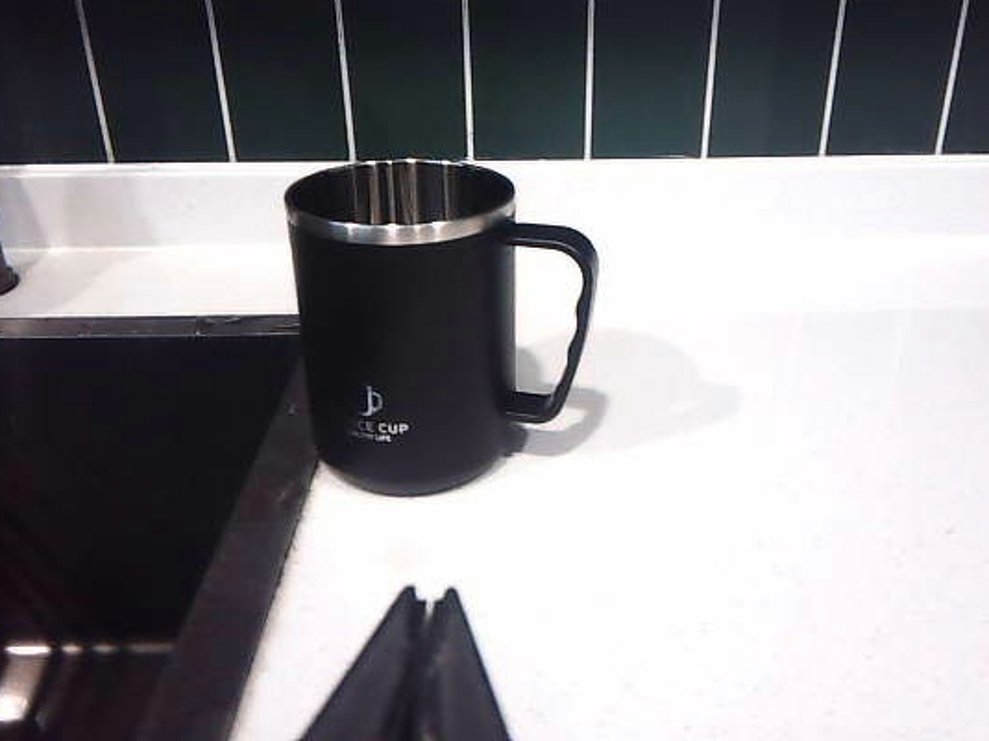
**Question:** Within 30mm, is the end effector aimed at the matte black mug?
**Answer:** no

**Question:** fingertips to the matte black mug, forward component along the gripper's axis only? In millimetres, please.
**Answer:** 179

